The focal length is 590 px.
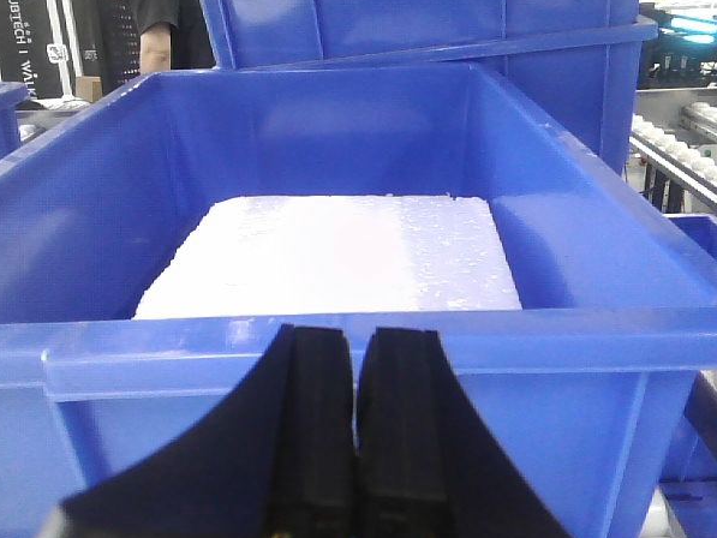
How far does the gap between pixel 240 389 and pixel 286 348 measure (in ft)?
0.049

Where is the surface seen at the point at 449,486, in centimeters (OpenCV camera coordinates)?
(1.1, 2.7, 7.7)

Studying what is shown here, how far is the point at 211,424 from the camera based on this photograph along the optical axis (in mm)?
84

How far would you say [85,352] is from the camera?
193mm

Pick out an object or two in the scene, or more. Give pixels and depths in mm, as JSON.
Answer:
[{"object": "white foam slab", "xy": [329, 252], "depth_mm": 439}, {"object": "crate", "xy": [233, 358], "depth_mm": 190}]

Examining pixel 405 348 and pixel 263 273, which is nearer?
pixel 405 348

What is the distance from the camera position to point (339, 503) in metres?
0.076

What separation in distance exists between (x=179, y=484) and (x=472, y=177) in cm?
54.9

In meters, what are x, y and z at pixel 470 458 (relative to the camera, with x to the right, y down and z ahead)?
(0.015, 0.026, 0.084)

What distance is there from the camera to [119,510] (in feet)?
0.197

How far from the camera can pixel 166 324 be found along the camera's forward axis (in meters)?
0.205

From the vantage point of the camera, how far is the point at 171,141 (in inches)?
24.30

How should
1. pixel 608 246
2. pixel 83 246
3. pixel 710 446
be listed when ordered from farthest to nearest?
1. pixel 83 246
2. pixel 710 446
3. pixel 608 246

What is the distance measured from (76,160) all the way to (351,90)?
11.37 inches

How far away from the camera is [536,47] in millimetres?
604

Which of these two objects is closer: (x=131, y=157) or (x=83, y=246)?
(x=83, y=246)

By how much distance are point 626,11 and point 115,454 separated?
0.601m

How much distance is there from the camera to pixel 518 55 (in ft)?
2.019
